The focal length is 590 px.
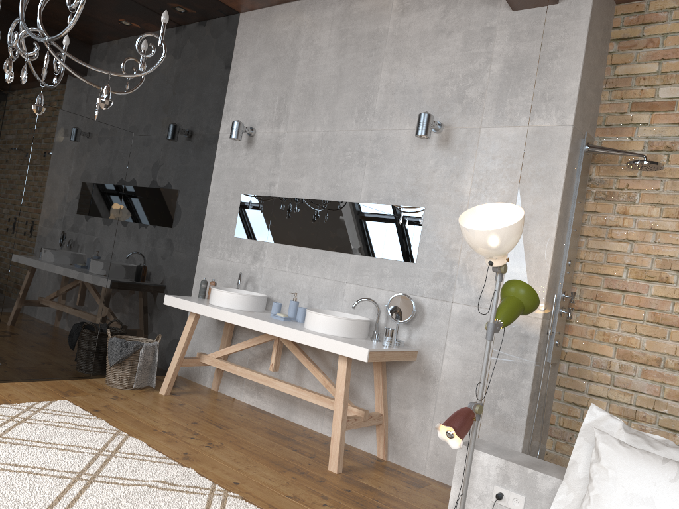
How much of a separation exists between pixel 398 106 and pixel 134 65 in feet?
7.06

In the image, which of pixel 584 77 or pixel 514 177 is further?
pixel 514 177

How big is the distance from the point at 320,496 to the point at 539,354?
135cm

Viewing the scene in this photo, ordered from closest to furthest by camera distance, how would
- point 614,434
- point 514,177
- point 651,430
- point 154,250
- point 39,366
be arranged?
point 614,434 → point 651,430 → point 514,177 → point 39,366 → point 154,250

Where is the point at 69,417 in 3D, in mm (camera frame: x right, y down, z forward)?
(-1670, 1010, 3634)

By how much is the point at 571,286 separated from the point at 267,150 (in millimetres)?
3003

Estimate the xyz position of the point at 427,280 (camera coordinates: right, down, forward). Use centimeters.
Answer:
(58, 17, 386)

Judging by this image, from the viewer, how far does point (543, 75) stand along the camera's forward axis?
287 centimetres

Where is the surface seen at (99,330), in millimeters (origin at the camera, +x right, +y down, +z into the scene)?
(-1913, 606, 4694)

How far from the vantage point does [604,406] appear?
8.28 feet

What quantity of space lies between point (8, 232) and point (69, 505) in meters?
2.30

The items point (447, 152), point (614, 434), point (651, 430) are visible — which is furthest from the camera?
point (447, 152)

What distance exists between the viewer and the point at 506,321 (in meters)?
2.53

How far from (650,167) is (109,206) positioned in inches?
149

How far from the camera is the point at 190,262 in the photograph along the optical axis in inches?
209

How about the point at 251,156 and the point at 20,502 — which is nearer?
the point at 20,502

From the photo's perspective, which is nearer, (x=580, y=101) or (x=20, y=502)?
(x=20, y=502)

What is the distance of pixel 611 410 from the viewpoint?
2504 millimetres

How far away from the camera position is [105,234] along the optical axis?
4639 millimetres

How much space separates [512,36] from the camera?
3.69 m

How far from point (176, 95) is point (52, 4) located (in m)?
1.14

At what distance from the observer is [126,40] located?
4587 mm

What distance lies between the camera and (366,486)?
3343mm
